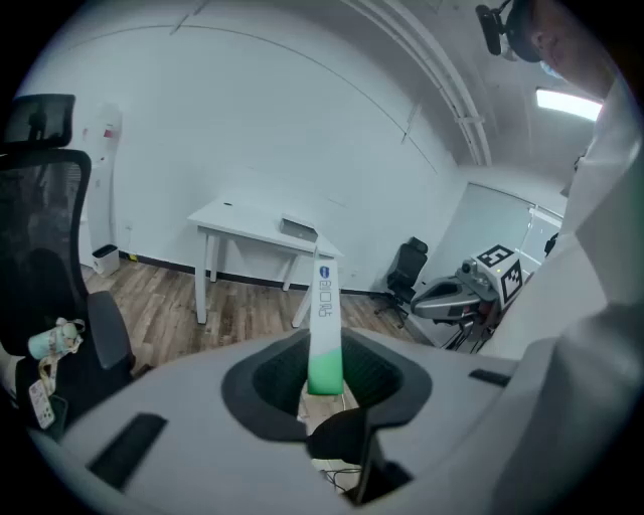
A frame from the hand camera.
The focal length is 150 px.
(1) How distant is the box at [322, 323] from pixel [431, 208]? Measure in centimetres.
Solution: 267.7 centimetres.
(2) Estimate depth: the box at [322, 323]. Measure in centimetres.
Solution: 11.4 centimetres.
(3) How far is pixel [432, 264] from where the picture was taken? Measure in centimetres.
Solution: 215.0 centimetres.
(4) pixel [332, 122] vs pixel [431, 208], which is further away
Solution: Pixel [431, 208].
(5) Please report the distance between the lens and pixel [257, 323]. Measure in centimetres.
Solution: 110.1 centimetres.
(6) I'd like the distance from the camera to pixel [287, 195]. Measure in centimetres.
Solution: 121.2 centimetres.
